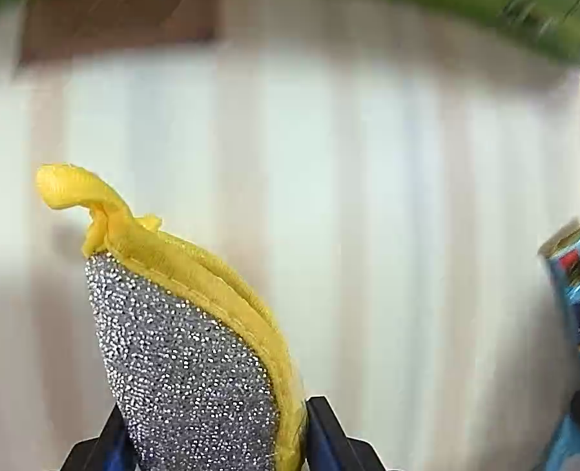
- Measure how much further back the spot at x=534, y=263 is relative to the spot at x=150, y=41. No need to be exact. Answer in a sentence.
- Subtracting the depth of the spot at x=150, y=41 from that of the spot at x=534, y=263 gives 26 mm.
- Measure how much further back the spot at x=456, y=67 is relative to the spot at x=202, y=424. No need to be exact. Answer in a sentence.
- Subtracting the depth of the spot at x=202, y=424 from that of the spot at x=456, y=67 gives 53 mm.
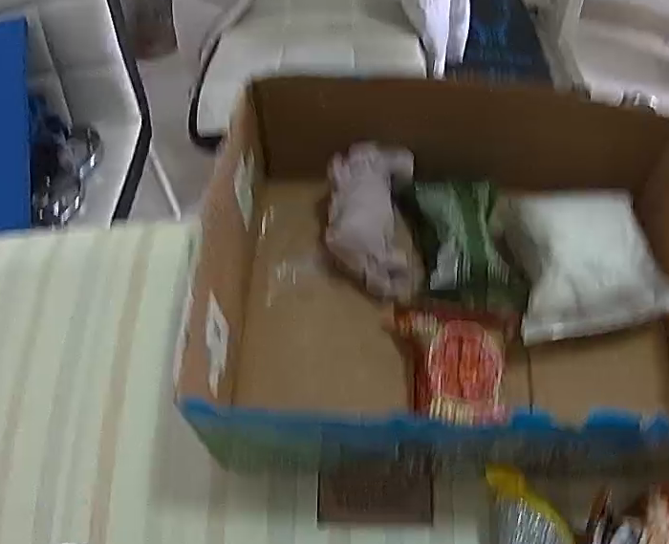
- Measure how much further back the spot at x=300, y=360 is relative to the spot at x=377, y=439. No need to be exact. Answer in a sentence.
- Subtracting the depth of the spot at x=377, y=439 from that of the spot at x=300, y=360 gives 99 mm.
